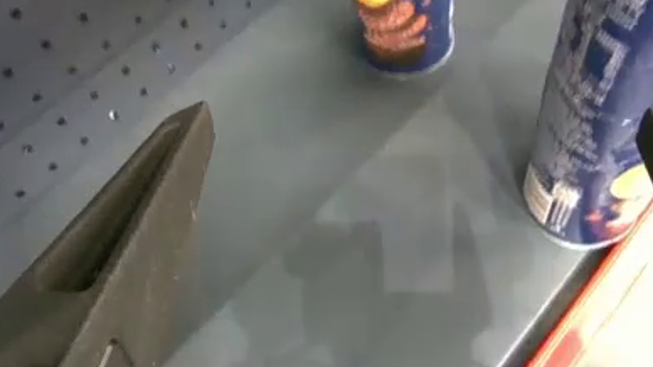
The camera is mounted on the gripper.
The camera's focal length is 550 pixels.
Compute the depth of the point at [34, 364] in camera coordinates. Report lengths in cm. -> Looks like 7.3 cm.
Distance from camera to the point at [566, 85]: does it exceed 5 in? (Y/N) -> Y
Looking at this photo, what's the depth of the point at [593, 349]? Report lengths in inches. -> 12.2 in, roughly.
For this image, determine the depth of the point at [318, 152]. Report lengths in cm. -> The point at [318, 152] sits about 36.1 cm away.
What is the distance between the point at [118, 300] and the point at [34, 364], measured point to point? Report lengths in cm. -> Just about 1.6 cm.
